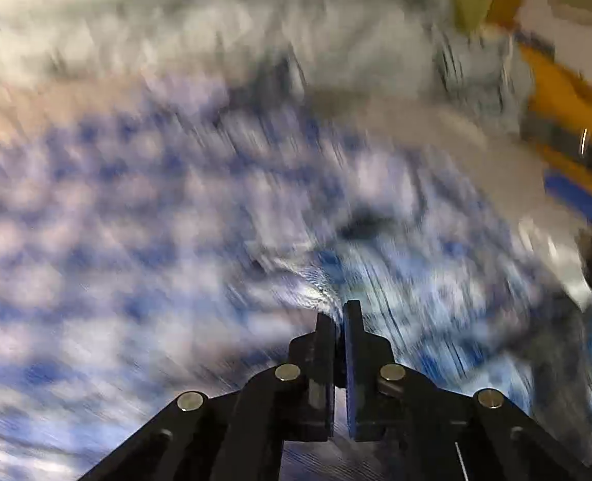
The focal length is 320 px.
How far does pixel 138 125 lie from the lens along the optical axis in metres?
0.280

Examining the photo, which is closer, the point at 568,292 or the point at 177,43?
the point at 568,292

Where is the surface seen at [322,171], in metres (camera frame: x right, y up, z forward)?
(0.024, 0.064, 0.290)

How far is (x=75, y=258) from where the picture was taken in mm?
179

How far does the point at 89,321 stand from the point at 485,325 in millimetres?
267

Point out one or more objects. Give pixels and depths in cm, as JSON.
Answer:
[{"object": "plaid shirt", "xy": [132, 215], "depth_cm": 21.5}]

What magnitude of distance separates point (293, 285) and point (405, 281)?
2.99 inches

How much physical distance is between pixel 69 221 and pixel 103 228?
33mm

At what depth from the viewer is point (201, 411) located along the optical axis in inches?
2.64

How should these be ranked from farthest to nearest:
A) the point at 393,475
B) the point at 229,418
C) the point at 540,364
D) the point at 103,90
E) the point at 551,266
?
1. the point at 103,90
2. the point at 551,266
3. the point at 540,364
4. the point at 393,475
5. the point at 229,418

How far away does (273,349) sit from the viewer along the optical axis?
0.565 ft

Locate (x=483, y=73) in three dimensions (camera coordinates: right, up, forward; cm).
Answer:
(45.8, 42.0, 60.9)

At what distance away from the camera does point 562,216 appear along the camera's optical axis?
1.207 ft

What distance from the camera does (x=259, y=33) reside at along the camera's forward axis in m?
0.403

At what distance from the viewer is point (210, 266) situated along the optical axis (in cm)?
20.1

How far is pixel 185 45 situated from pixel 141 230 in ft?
1.113

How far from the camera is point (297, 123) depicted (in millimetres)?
328

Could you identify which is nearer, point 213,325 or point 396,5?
point 213,325
